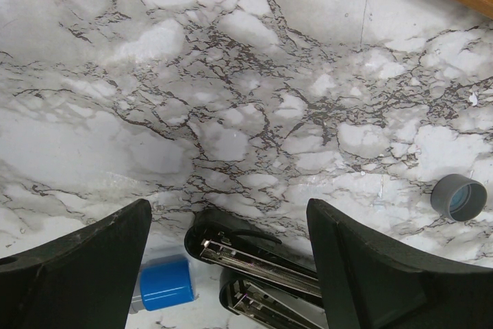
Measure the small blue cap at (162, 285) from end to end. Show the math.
Actual span: about 3.1 cm
Edge pixels: (140, 291), (190, 279)
Span in pixels = sqrt((190 - 140)^2 + (291 - 279)^2) = 51 px
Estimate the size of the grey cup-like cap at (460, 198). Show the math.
Actual span: about 3.7 cm
Edge pixels: (433, 188), (483, 207)
Span in pixels = sqrt((483 - 433)^2 + (207 - 188)^2) = 53 px
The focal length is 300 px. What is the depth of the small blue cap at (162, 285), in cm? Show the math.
Depth = focal length * actual span / span in pixels = 300 * 3.1 / 51 = 18.2 cm
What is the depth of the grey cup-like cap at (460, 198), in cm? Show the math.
Depth = focal length * actual span / span in pixels = 300 * 3.7 / 53 = 20.9 cm
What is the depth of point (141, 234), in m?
0.134
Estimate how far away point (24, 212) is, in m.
0.181
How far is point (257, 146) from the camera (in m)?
0.191
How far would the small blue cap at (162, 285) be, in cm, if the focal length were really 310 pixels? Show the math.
Depth = focal length * actual span / span in pixels = 310 * 3.1 / 51 = 18.8 cm
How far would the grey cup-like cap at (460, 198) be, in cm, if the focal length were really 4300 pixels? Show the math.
Depth = focal length * actual span / span in pixels = 4300 * 3.7 / 53 = 300.2 cm
